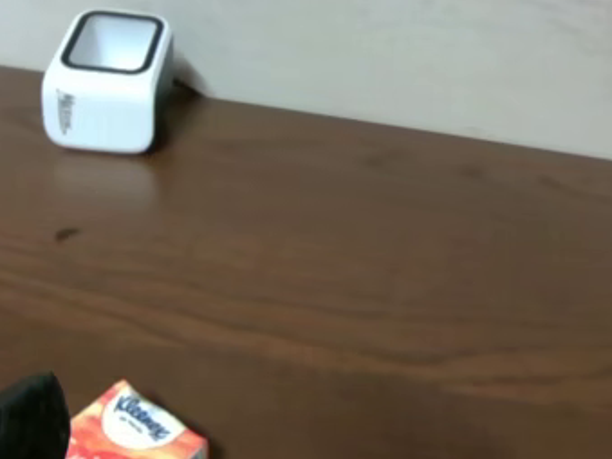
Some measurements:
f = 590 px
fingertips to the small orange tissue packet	0.165 metres
